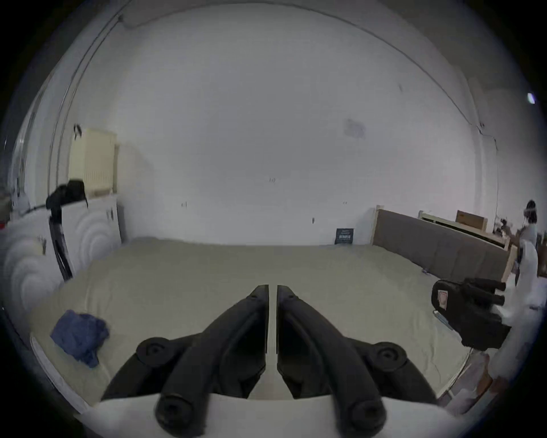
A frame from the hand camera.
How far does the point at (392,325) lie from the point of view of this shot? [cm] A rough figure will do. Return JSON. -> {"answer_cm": 38}
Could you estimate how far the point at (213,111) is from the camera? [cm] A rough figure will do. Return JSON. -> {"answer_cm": 93}
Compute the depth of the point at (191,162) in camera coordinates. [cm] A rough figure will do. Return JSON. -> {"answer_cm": 99}
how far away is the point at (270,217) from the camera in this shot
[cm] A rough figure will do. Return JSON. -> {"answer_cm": 116}
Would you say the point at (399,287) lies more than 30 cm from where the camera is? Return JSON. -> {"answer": true}
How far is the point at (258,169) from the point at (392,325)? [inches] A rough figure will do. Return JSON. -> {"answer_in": 44}
